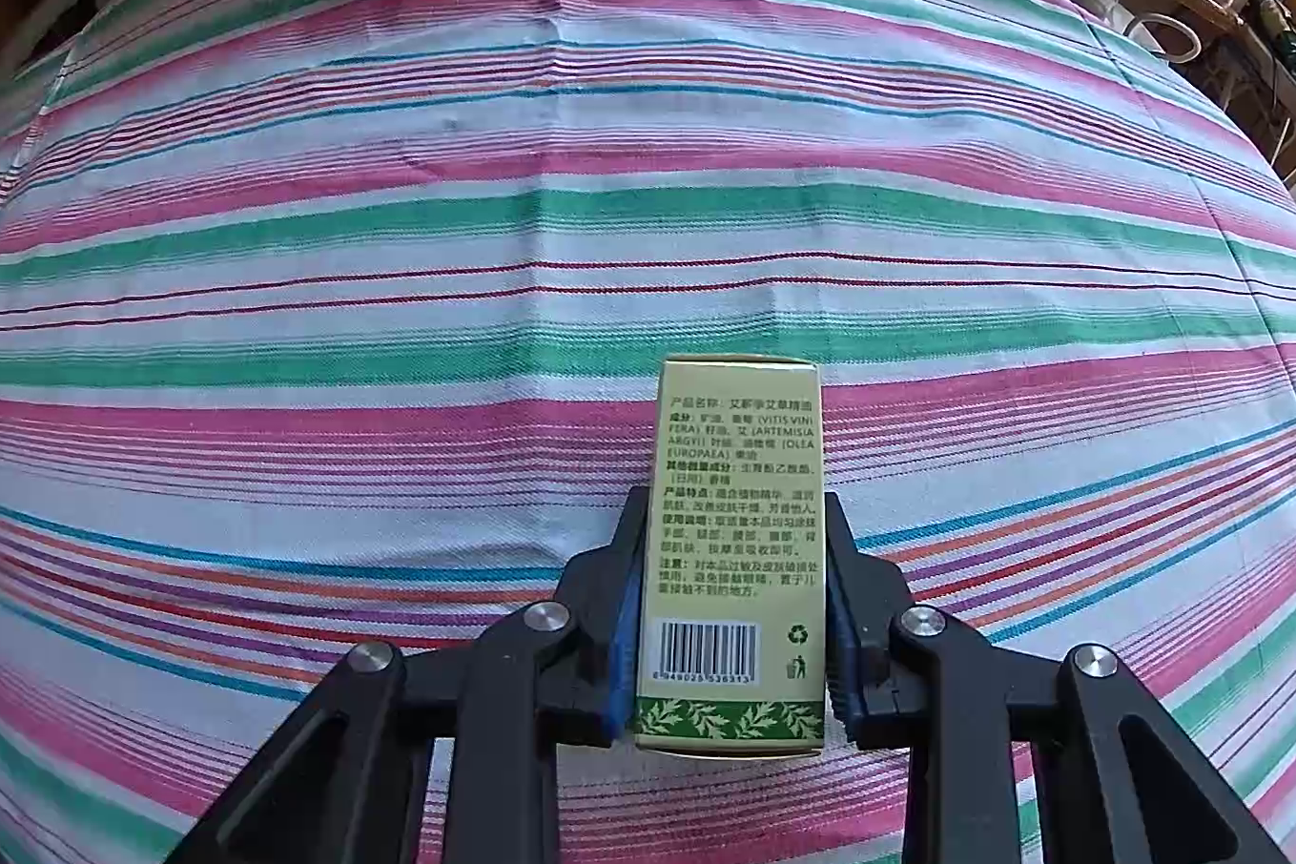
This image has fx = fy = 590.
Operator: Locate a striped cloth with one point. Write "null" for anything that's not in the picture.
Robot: <637, 145>
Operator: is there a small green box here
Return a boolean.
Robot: true
